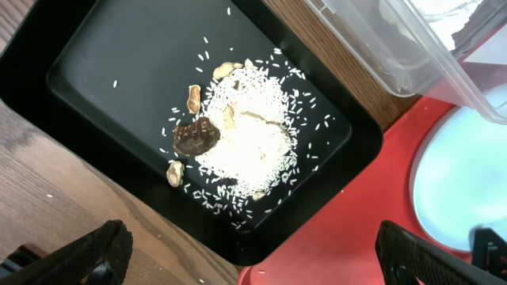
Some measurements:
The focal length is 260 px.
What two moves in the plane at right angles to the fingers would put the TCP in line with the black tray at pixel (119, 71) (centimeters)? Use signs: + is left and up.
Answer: [11.9, 3.0]
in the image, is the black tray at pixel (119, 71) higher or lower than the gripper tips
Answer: higher
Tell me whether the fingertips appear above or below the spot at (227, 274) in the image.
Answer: above
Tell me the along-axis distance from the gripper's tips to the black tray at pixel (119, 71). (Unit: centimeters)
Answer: 16.1
